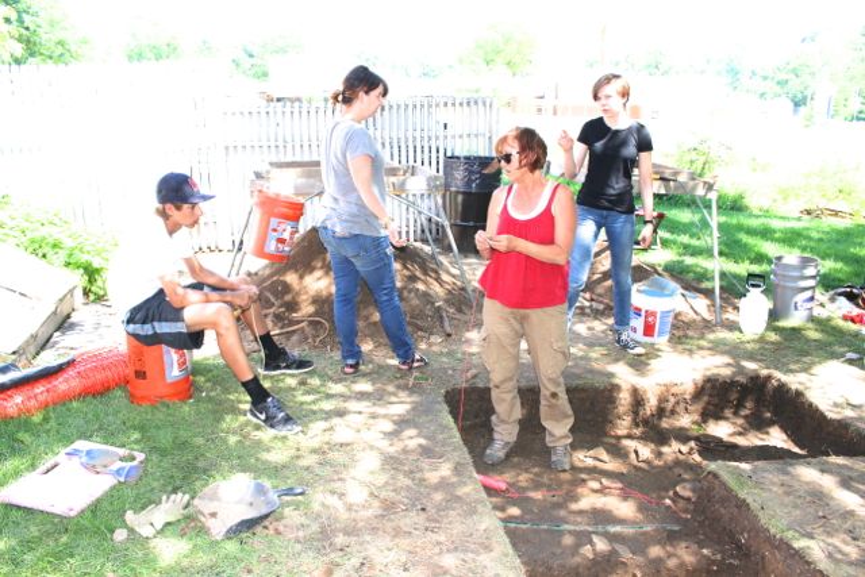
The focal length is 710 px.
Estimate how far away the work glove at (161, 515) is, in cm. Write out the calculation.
Endpoints: (126, 524), (191, 497)
True span ≈ 31.6 cm
Apparent span = √((191 − 126)² + (524 − 497)²) = 70 px
Depth = focal length × true span ÷ apparent span = 710 × 31.6 ÷ 70 = 320.5 cm
